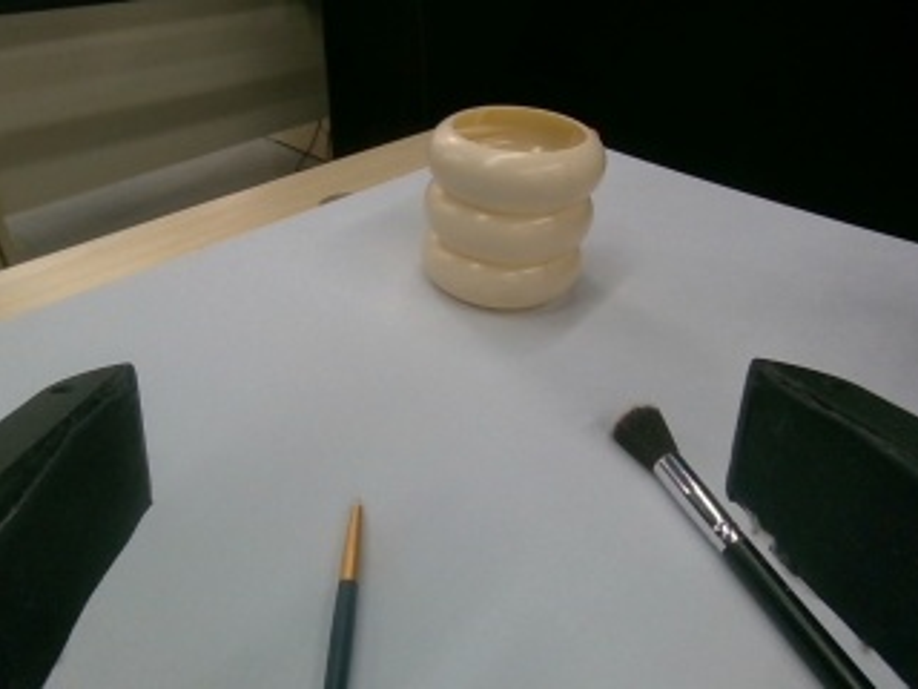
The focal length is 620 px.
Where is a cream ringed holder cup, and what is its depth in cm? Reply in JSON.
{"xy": [517, 156], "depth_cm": 32.9}
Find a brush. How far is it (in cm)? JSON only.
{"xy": [641, 432], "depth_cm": 28.8}
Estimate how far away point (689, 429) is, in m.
0.309
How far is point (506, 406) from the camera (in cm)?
32.0
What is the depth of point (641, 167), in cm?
57.4
